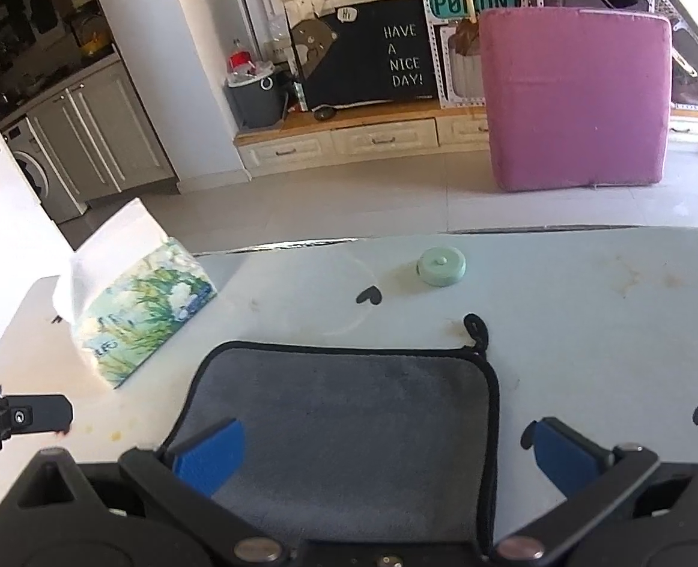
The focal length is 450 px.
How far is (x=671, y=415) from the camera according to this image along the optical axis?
0.286 meters

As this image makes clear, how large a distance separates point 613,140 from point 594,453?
1.767 m

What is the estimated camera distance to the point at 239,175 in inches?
87.85

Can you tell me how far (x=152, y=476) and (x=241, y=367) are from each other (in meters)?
0.361

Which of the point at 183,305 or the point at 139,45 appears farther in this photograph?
the point at 139,45

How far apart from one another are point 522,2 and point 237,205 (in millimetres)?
1548

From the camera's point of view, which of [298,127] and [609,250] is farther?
[298,127]

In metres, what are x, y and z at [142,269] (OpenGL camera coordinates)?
(-0.234, 0.018, -0.469)

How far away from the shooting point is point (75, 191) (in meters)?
2.488

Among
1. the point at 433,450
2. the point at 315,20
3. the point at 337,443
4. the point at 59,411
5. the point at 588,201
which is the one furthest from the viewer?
the point at 315,20

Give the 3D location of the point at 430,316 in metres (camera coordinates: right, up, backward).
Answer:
(0.079, -0.032, -0.425)

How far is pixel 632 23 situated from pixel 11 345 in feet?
6.385

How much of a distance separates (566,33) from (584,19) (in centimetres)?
9.0

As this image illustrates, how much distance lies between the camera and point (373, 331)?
1.409ft

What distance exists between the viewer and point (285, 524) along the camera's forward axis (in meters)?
0.297

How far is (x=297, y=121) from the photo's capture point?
203.3 centimetres

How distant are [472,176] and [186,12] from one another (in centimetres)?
147.3

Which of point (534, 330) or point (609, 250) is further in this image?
point (609, 250)

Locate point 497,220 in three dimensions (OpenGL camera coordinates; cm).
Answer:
(54.6, 23.8, -158.2)

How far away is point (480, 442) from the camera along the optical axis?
0.306 m

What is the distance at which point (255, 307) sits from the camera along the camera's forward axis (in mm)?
495

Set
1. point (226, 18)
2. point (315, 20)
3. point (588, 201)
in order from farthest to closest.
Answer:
point (226, 18)
point (315, 20)
point (588, 201)

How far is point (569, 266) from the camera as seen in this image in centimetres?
42.3
